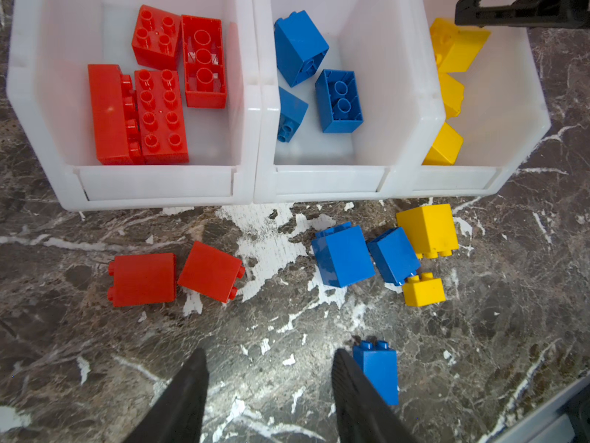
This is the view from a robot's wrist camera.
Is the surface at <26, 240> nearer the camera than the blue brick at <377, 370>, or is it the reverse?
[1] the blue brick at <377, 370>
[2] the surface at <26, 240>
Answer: [2]
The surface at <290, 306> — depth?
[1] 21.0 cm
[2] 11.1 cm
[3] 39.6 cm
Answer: [1]
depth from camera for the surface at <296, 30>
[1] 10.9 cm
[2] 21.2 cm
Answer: [2]
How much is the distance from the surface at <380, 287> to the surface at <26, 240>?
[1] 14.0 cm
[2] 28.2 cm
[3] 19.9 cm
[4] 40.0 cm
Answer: [2]
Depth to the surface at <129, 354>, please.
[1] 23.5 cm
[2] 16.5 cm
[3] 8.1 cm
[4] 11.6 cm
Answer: [2]
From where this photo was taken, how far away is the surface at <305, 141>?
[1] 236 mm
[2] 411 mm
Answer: [1]
